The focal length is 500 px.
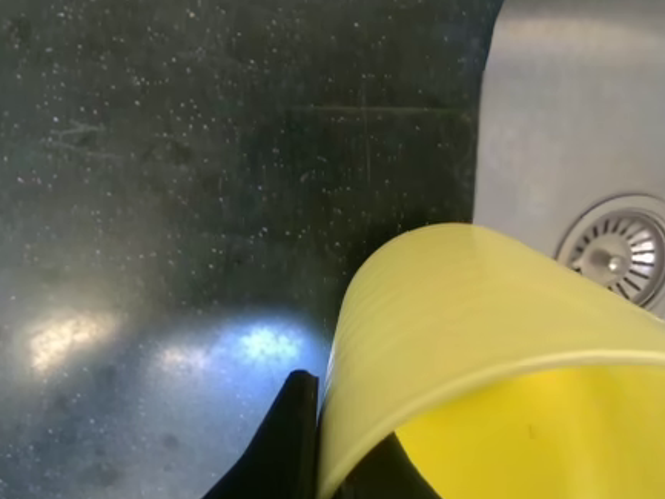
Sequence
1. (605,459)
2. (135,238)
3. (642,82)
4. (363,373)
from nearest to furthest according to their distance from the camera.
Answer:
1. (363,373)
2. (605,459)
3. (135,238)
4. (642,82)

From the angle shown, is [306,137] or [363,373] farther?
[306,137]

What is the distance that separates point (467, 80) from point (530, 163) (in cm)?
3.2

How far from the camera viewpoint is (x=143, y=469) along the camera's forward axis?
0.144m

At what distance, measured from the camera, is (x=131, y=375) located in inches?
5.43

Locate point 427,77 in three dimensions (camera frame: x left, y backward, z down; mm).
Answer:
(-27, -143, -49)

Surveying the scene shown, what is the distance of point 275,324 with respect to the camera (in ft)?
0.476

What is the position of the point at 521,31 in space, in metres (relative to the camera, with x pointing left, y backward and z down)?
(-0.054, -0.146, -0.063)

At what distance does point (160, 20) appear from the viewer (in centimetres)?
12.4

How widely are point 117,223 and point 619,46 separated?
15.5 centimetres

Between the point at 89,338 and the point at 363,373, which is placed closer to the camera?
the point at 363,373

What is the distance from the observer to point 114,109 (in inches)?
4.92

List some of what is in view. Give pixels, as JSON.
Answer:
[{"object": "yellow cup", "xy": [541, 355]}]

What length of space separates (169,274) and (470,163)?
0.304 feet

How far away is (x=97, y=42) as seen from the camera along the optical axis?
0.121m

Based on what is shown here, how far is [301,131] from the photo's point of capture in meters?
0.138

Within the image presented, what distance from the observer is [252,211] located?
13.8cm
